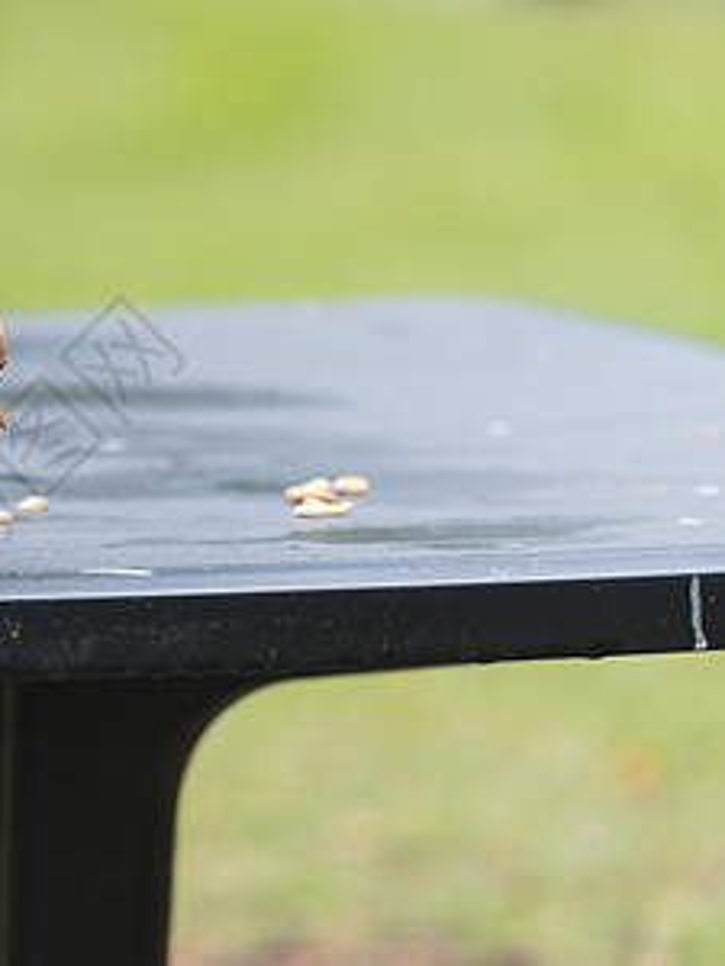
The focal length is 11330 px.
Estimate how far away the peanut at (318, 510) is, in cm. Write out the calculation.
Edge pixels: (292, 507), (352, 507)
Physical span ~ 2.2 cm
Span in the image = 352 - 292 = 60 px
Distance = focal length * physical span / span in the image = 11330 * 2.2 / 60 = 415.4 cm
